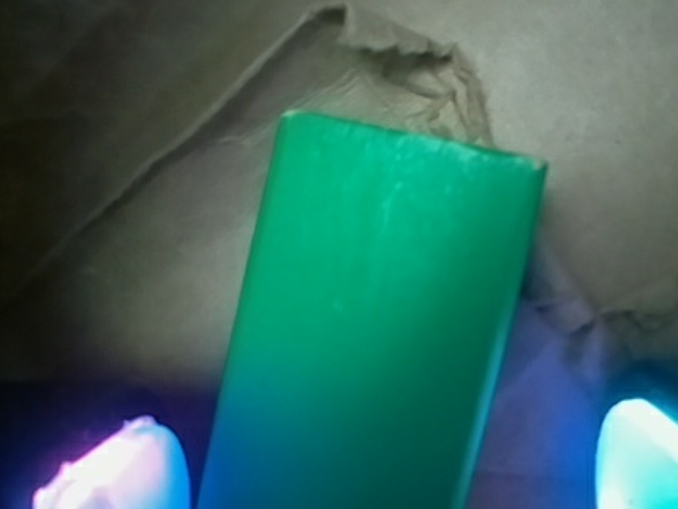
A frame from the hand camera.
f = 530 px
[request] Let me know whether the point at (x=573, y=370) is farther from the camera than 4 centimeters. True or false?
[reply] true
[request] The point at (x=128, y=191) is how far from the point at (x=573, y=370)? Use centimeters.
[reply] About 8 centimeters apart.
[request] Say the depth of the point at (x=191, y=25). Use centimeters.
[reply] Its depth is about 9 centimeters.
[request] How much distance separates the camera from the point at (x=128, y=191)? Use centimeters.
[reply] 9 centimeters, roughly.
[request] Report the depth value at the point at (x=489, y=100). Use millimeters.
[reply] Maybe 80 millimeters.
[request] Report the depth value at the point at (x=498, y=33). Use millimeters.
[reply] Looks like 80 millimeters.
